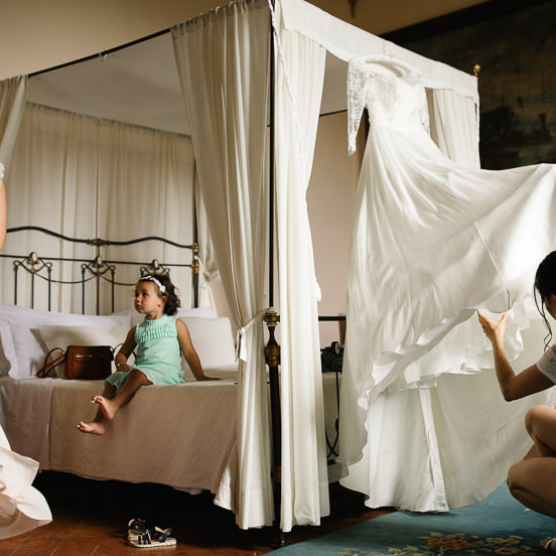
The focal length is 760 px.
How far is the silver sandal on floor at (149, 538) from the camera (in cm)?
310.2
